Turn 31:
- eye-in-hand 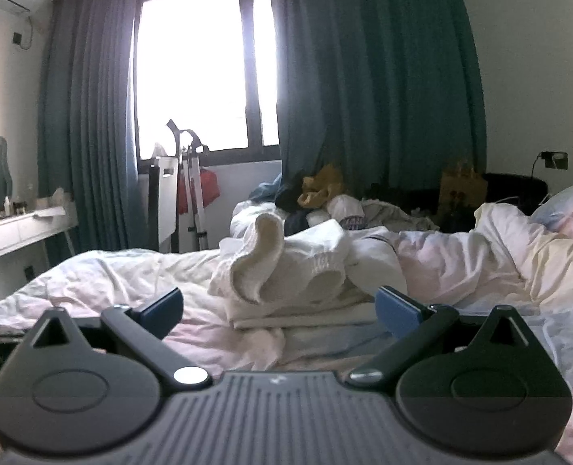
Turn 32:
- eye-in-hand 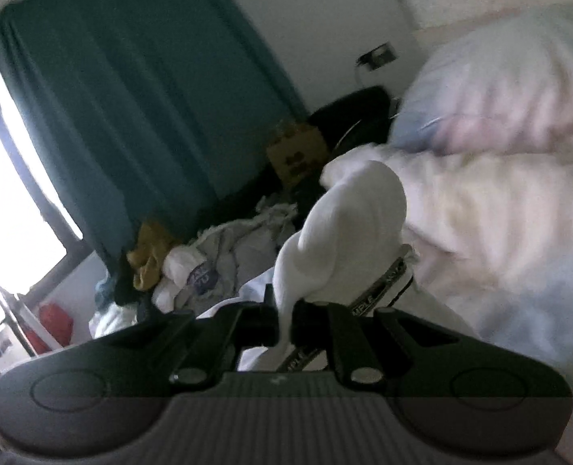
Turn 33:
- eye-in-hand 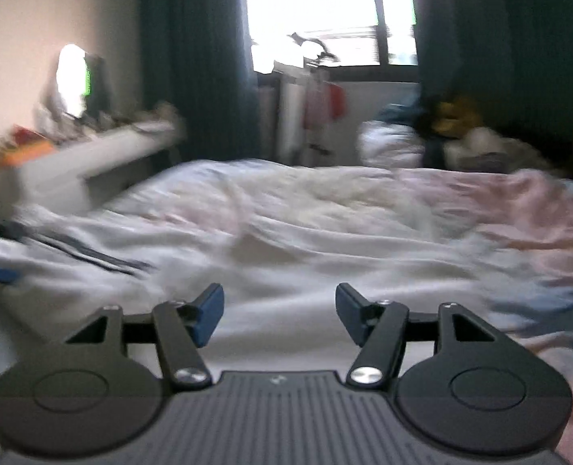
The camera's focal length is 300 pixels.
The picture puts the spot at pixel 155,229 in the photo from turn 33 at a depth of 1.3 feet.
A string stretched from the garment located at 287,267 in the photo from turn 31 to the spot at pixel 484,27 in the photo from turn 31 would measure 7.4 feet.
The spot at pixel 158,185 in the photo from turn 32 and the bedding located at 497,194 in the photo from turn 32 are 4.7 feet apart.
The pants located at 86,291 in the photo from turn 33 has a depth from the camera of 0.8 feet.
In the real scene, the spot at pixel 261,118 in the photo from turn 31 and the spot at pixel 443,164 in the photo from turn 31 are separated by 4.1 feet, point to point.
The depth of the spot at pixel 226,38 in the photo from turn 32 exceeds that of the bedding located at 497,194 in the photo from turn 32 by 4.1 feet.
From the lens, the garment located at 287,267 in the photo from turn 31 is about 1.6 feet away.
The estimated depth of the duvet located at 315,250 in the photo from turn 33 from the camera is 1.1 feet.
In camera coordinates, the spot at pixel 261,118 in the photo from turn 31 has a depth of 6.3 feet.
